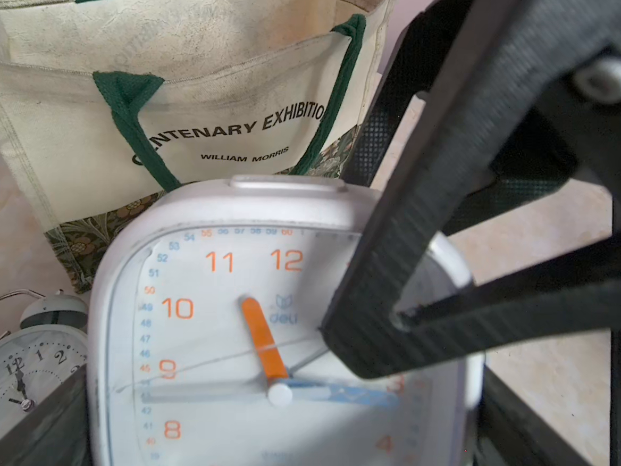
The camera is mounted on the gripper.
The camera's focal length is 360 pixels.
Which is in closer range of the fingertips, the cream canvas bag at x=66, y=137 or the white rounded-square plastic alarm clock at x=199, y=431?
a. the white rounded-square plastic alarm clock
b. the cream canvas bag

a

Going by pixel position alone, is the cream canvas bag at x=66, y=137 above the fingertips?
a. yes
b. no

a

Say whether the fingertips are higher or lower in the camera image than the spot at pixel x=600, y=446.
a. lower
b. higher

b

